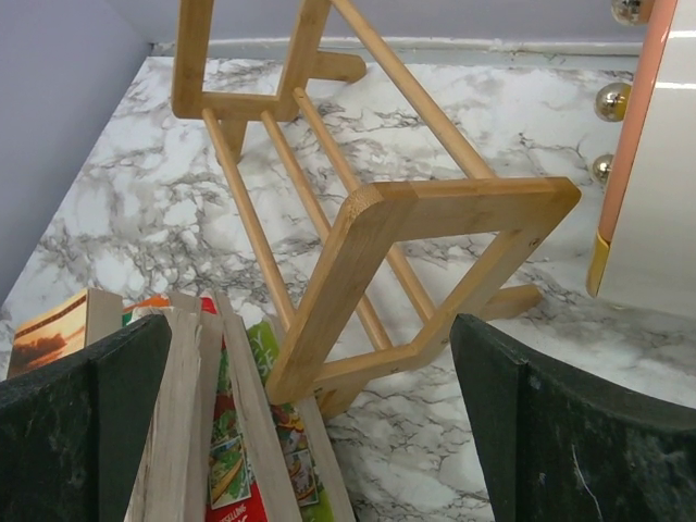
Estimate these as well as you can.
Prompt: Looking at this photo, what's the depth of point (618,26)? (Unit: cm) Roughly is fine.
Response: About 44 centimetres

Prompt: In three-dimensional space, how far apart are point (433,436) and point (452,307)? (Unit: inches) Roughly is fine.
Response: About 5 inches

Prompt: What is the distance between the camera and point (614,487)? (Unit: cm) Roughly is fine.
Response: About 7 centimetres

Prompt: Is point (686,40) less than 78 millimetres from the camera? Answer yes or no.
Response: No

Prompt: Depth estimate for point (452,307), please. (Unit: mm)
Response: About 333 millimetres

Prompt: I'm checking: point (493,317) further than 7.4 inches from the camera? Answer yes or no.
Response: Yes

